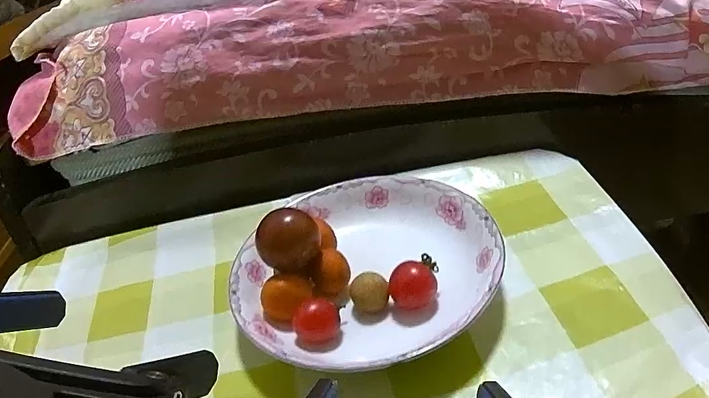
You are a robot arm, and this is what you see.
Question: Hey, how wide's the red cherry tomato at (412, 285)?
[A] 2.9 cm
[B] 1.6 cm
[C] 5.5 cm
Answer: [A]

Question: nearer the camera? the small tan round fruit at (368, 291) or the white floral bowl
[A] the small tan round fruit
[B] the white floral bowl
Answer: [A]

